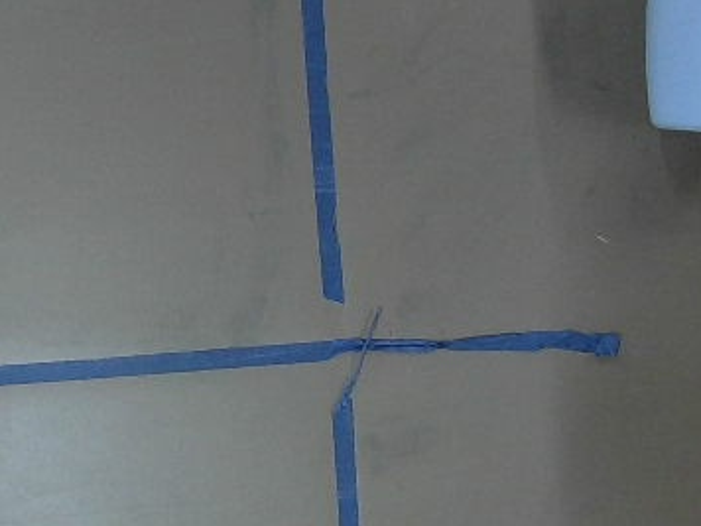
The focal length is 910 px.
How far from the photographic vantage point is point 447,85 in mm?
442

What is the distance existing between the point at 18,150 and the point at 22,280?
0.204ft

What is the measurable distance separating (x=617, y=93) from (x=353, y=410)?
0.195 m

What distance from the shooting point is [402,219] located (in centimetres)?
44.4

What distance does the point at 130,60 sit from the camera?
0.434 metres

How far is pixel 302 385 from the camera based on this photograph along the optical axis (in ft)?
1.462

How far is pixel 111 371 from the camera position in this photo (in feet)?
1.445

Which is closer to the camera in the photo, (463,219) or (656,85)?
(656,85)

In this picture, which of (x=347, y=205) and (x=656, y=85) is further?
(x=347, y=205)

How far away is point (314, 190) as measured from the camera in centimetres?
44.1

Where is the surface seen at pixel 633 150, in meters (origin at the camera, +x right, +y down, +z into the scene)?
(0.132, -0.052, 0.449)

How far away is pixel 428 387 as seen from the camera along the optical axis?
17.66 inches

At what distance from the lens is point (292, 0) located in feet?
1.432

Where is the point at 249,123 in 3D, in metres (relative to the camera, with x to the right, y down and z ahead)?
(-0.048, -0.066, 0.438)

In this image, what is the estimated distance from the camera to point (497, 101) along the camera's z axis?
0.444 meters

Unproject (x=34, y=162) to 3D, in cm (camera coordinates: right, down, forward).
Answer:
(-15.1, -4.8, 43.4)

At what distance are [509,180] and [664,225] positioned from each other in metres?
0.078

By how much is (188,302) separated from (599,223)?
20.1cm

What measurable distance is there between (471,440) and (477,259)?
89mm

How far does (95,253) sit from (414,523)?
206mm

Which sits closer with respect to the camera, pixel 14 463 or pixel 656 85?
pixel 656 85
